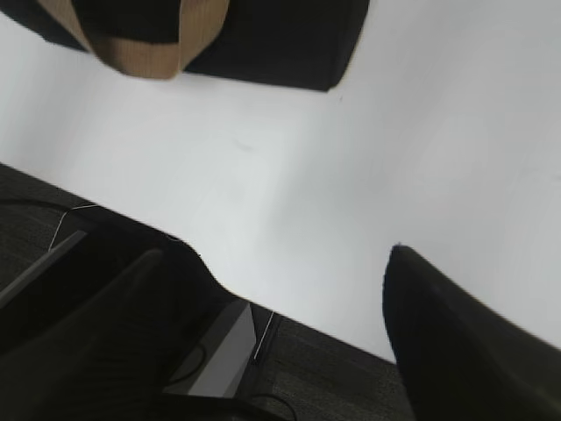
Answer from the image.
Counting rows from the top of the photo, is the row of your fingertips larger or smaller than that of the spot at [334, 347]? Smaller
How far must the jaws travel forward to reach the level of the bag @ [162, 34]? 192 mm
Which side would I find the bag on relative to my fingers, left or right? Left
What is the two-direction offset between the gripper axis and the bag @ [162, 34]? Left by 69 mm, up by 52 mm
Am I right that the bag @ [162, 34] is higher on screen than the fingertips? Yes
